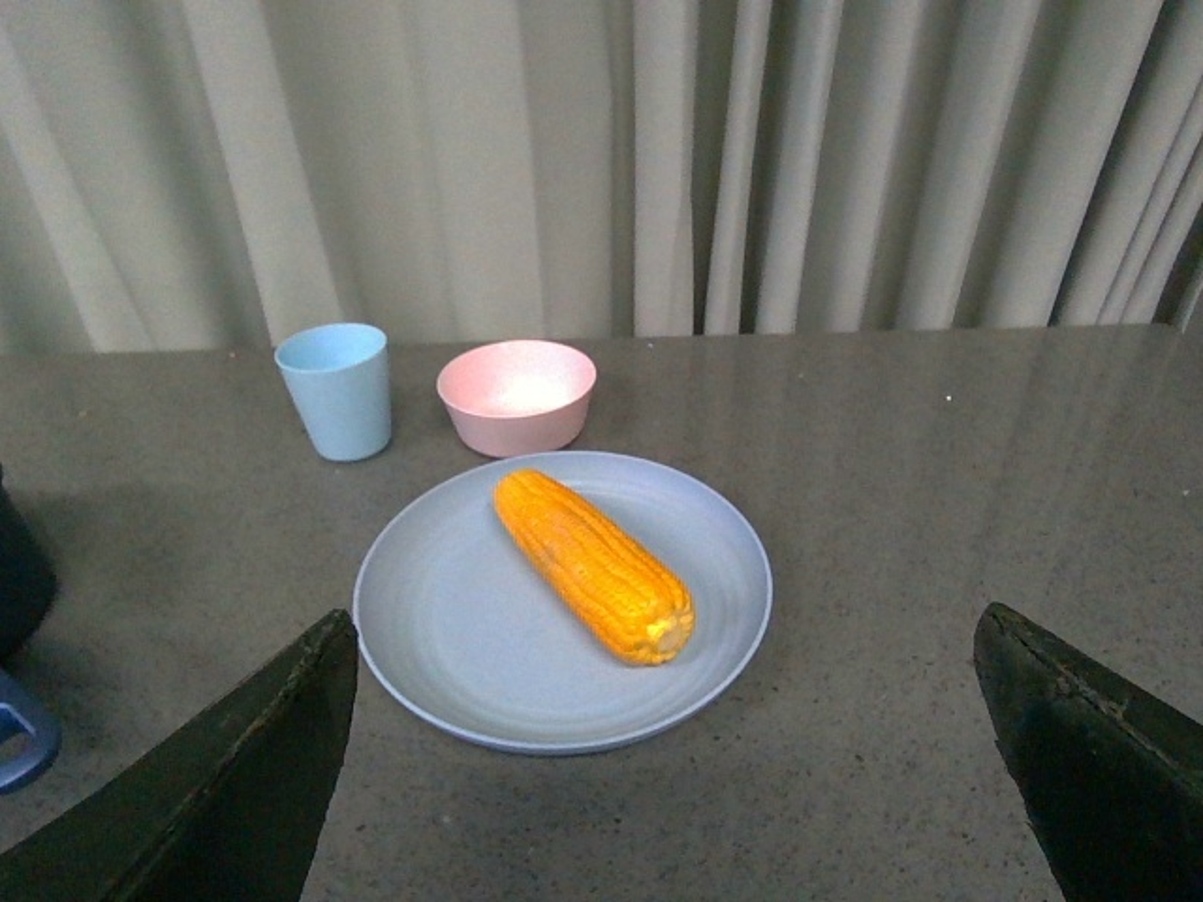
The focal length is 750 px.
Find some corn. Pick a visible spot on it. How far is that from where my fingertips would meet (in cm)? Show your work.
Where the fingertips would meet: pixel (660, 627), depth ≈ 10.0 cm
Corn: pixel (591, 562), depth ≈ 38.8 cm
Ahead = object depth − fingertip depth = 38.8 − 10.0 = 28.8 cm
Right of the fingertips ≈ -1.3 cm
Down from the fingertips ≈ 3.1 cm
Straight-line distance = √(ahead² + right² + down²) = √(28.8² + (-1.3)² + 3.1²) = 29.0 cm
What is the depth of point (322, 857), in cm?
30.6
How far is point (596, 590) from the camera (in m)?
0.38
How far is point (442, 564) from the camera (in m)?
0.44
